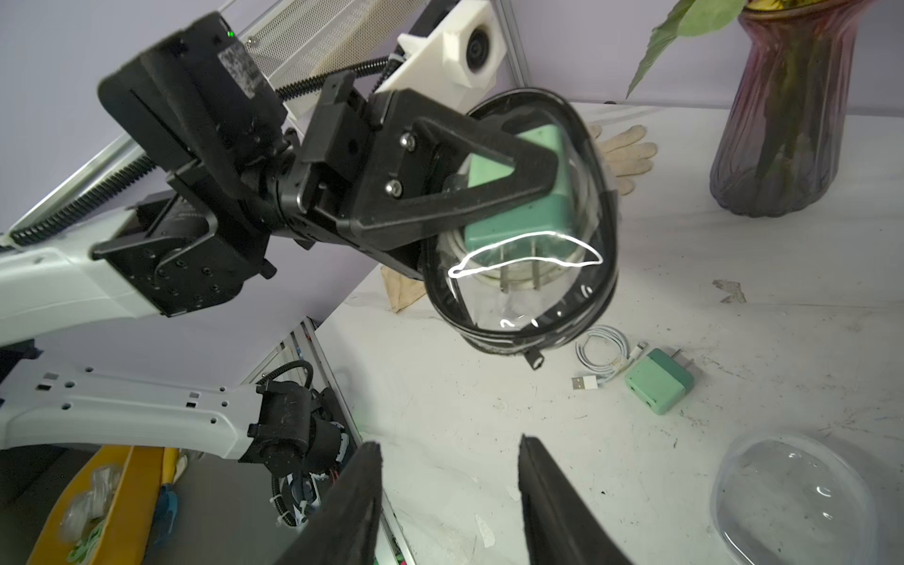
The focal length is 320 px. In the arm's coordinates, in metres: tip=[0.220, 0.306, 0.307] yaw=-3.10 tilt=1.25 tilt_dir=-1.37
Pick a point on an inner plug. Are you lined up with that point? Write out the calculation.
Inner plug: at (519, 230)
Going straight down, the gripper lands at: (593, 549)
Gap right in the picture ≈ 0.037 m (as if seen from straight overhead; perspective puts the point's pixel left of the landing spot)
Gap up in the picture ≈ 0.065 m
Picture right, in the arm's axes = (cos(yaw), sin(yaw)) = (cos(-3.10), sin(-3.10)) = (-0.999, -0.042)
Picture up, in the arm's axes = (-sin(yaw), cos(yaw)) = (0.042, -0.999)
Move = gap right · picture right + gap up · picture up = 0.037 · (-0.999, -0.042) + 0.065 · (0.042, -0.999) = (-0.034, -0.066) m
Target = tip + move = (0.220, 0.306) + (-0.034, -0.066) = (0.186, 0.240) m
Length of the move = √((-0.034)² + (-0.066)²) = 0.074 m
Lined up (within 0.02 m)? 0.074 ≥ 0.02, so no
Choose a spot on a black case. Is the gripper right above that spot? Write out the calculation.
Black case: at (519, 303)
Going straight down, the gripper lands at: (593, 549)
Gap right in the picture ≈ 0.029 m (as if seen from straight overhead; perspective puts the point's pixel left of the landing spot)
Gap up in the picture ≈ 0.046 m
Picture right, in the arm's axes = (cos(yaw), sin(yaw)) = (cos(-3.10), sin(-3.10)) = (-0.999, -0.042)
Picture up, in the arm's axes = (-sin(yaw), cos(yaw)) = (0.042, -0.999)
Move = gap right · picture right + gap up · picture up = 0.029 · (-0.999, -0.042) + 0.046 · (0.042, -0.999) = (-0.027, -0.047) m
Target = tip + move = (0.220, 0.306) + (-0.027, -0.047) = (0.193, 0.259) m
Length of the move = √((-0.027)² + (-0.047)²) = 0.054 m
Lined up (within 0.02 m)? 0.054 ≥ 0.02, so no
